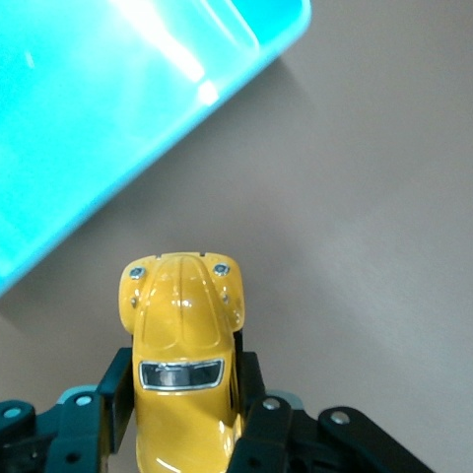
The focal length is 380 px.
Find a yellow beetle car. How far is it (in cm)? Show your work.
Location: (180, 300)
Edges: (132, 363), (236, 363)
Apparent span = 236 - 132 = 104 px
Real span ~ 3.7 cm
Depth = focal length * real span / apparent span = 380 * 3.7 / 104 = 13.5 cm
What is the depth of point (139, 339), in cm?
13.6
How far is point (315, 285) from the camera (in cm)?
35.3
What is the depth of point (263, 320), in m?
0.36
